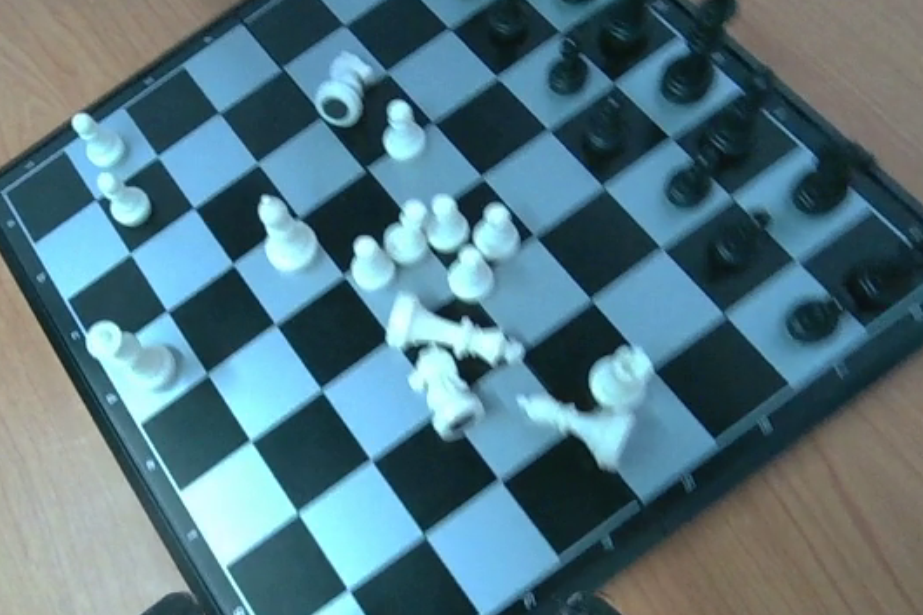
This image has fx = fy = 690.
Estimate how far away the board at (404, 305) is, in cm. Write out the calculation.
Actual size ~ 27.9 cm
Endpoints: (140, 494), (751, 57)
Size in the image = sqrt((751 - 140)**2 + (494 - 57)**2) = 751 px
Distance from the camera = focal length * actual size / size in the image = 690 * 27.9 / 751 = 25.6 cm
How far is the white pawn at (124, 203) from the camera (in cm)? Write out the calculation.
Actual size ~ 2.1 cm
Endpoints: (99, 189), (148, 216)
Size in the image = sqrt((148 - 99)**2 + (216 - 189)**2) = 56 px
Distance from the camera = focal length * actual size / size in the image = 690 * 2.1 / 56 = 25.9 cm
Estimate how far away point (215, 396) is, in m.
0.253
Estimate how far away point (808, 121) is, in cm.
24.5
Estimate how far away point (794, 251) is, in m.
0.234
